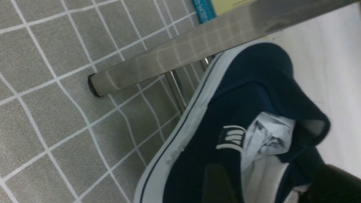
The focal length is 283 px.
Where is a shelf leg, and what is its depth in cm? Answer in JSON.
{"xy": [179, 59], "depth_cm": 18.9}
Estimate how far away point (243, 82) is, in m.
0.229
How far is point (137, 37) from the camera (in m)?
0.316
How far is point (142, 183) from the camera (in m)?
0.186
